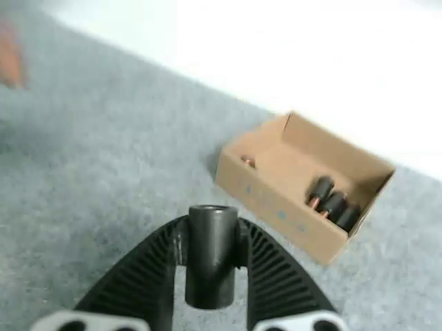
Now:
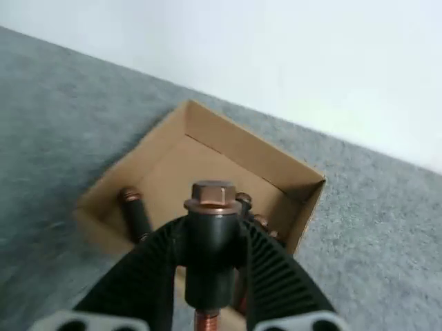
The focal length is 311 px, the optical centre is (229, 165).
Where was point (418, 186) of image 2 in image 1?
out of view
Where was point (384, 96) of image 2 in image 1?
out of view
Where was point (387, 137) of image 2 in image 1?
out of view
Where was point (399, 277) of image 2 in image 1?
out of view
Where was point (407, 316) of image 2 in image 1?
out of view
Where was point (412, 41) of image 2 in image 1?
out of view
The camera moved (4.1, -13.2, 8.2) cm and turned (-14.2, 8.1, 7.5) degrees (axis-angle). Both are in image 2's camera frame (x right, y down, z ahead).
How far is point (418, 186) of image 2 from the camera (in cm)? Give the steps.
Match in image 1: out of view, so can't triangulate
Depth by eye ~ 39.4 cm
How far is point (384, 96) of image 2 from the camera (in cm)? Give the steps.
Match in image 1: out of view, so can't triangulate
Depth by eye ~ 34.3 cm
